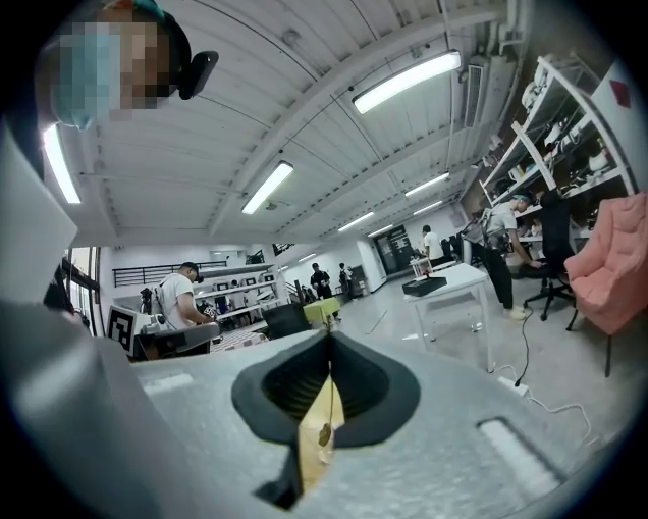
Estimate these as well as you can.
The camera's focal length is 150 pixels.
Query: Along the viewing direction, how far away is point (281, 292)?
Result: Point (281, 292) sits about 13.4 feet away.
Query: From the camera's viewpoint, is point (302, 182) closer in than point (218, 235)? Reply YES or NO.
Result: YES
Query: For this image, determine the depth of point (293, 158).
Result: About 7.1 feet from the camera.
